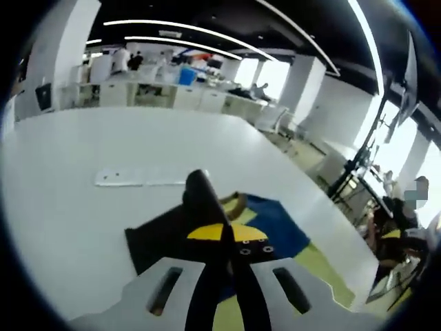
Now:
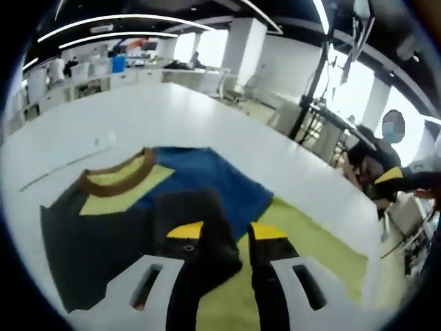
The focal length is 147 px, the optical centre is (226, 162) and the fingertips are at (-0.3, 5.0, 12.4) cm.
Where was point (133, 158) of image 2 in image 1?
[230, 198]
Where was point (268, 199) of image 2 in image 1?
[306, 243]
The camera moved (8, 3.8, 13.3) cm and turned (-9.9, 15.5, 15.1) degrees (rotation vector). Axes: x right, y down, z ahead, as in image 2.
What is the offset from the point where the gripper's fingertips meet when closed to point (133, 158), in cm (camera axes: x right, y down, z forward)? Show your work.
In image 1: (230, 198)
Lens distortion: too large to triangulate
Depth ~ 20.0 cm
Right of the camera ~ -14.8 cm
Down from the camera ~ -0.5 cm
From the fingertips = (right, down, depth) - fingertips = (-14.8, -0.5, 20.0) - (-0.3, 5.0, 12.4) = (-14.5, -5.5, 7.6) cm
Would closing now pinch that exact spot? no
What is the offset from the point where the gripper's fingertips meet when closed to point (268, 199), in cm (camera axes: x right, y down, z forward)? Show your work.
In image 1: (306, 243)
Lens distortion: too large to triangulate
Depth ~ 19.1 cm
Right of the camera ~ 5.8 cm
Down from the camera ~ 5.1 cm
From the fingertips = (right, down, depth) - fingertips = (5.8, 5.1, 19.1) - (-0.3, 5.0, 12.4) = (6.1, 0.1, 6.7) cm
Would closing now pinch that exact spot? no
